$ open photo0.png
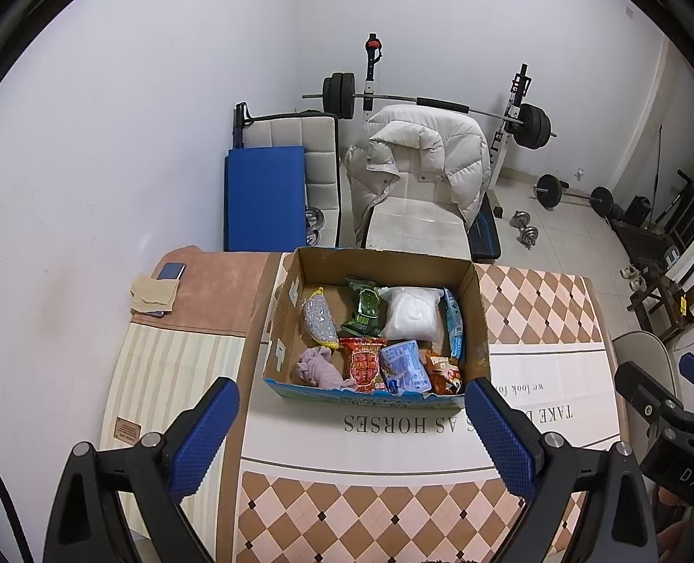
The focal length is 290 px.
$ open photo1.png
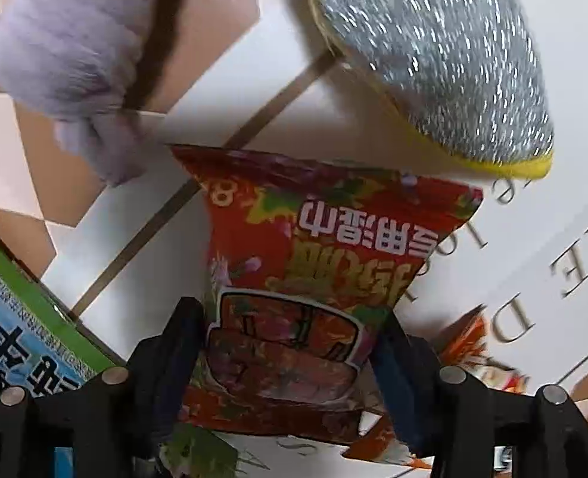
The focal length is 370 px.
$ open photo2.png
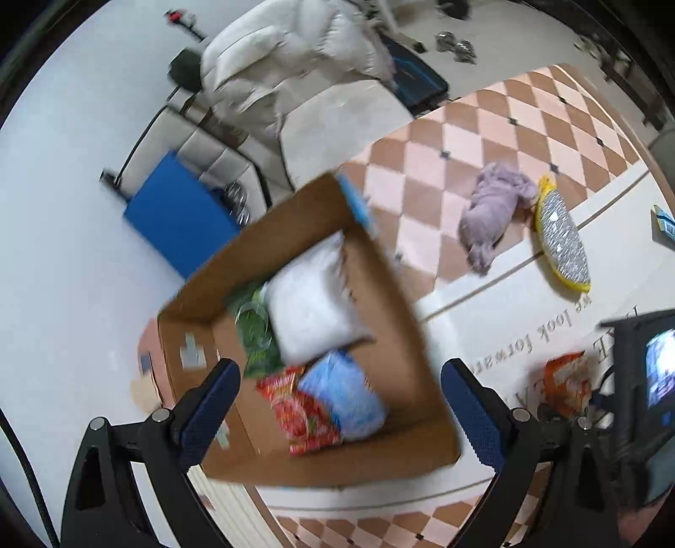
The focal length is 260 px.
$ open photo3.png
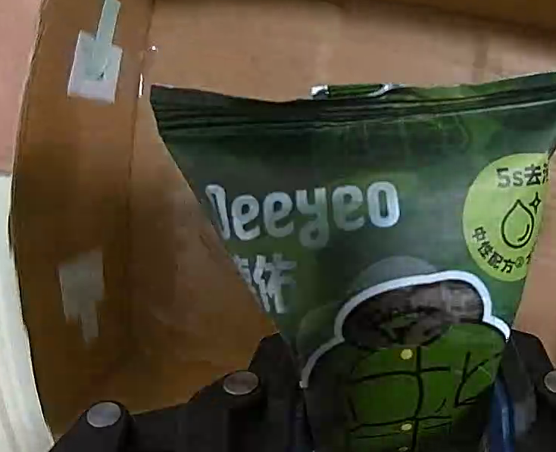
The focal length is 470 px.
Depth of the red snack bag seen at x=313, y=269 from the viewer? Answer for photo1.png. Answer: The red snack bag seen at x=313, y=269 sits about 3.5 in away.
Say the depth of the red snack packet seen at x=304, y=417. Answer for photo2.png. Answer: About 10.6 in.
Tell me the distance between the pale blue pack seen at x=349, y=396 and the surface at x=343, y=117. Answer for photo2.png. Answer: ~31.5 in
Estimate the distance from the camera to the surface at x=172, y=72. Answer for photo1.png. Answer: Maybe 3.7 in.
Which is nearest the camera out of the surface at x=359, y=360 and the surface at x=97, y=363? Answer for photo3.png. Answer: The nearer one is the surface at x=359, y=360.
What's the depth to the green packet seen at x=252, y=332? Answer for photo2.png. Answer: Somewhere near 11.9 in.
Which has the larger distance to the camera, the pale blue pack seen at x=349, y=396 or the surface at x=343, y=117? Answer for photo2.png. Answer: the surface at x=343, y=117
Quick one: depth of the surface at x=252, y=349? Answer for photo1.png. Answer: It's roughly 3.9 in from the lens.
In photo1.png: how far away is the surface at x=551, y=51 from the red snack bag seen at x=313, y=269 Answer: That's roughly 4.2 in.
